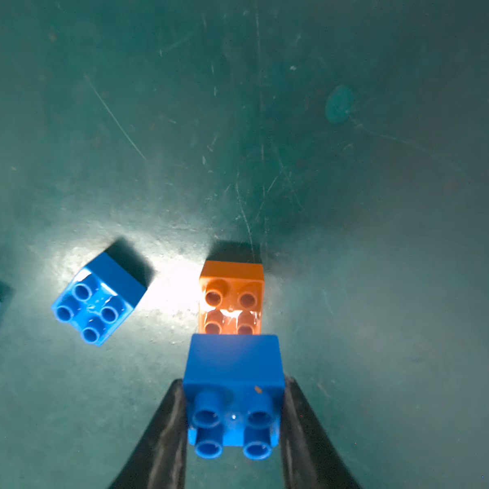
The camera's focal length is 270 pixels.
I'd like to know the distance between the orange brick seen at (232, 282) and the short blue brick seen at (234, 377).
4.9cm
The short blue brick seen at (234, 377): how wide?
3.0cm
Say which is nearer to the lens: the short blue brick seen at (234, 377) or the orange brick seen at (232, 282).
The short blue brick
